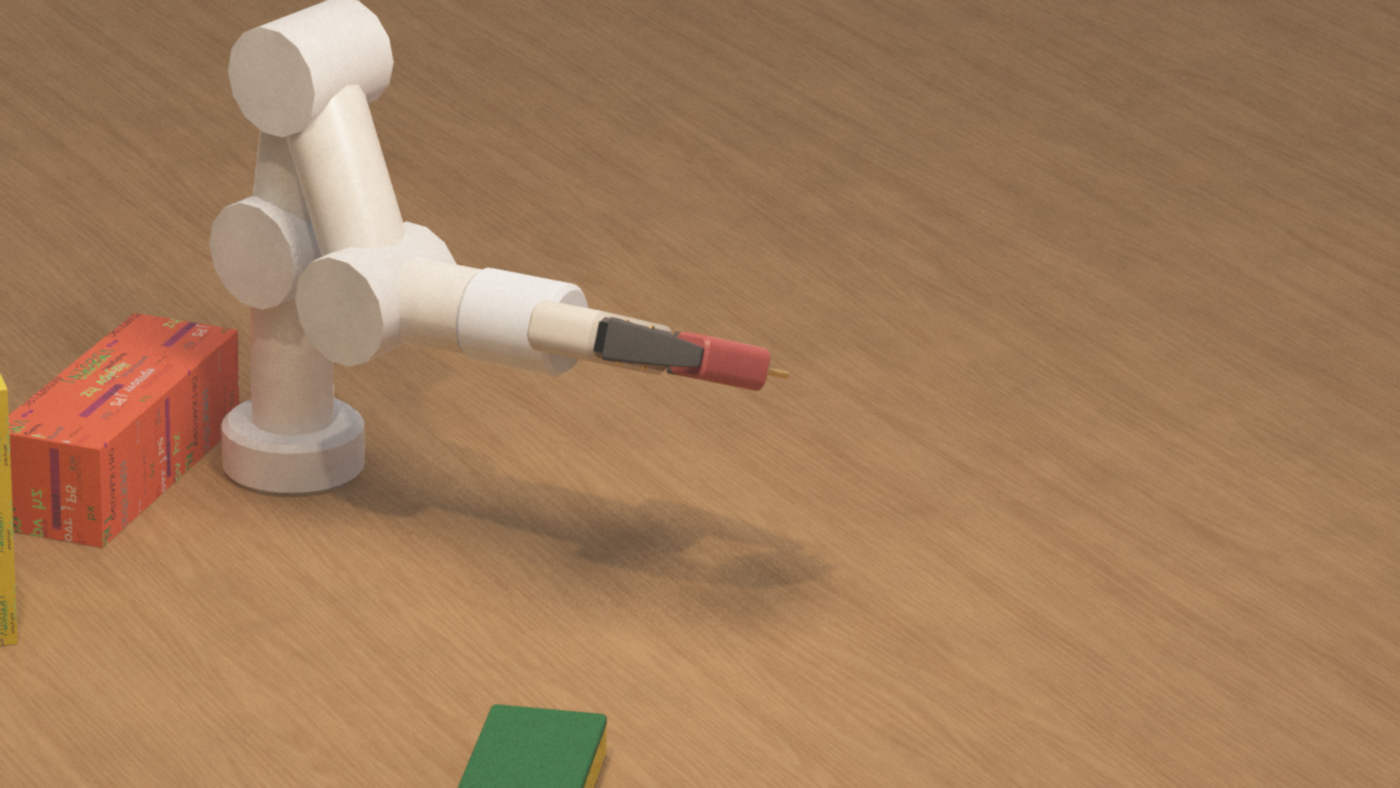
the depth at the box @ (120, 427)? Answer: Around 2.76 meters.
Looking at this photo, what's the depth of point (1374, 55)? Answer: Around 3.66 meters.
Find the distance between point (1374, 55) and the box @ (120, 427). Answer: Around 1.31 meters.
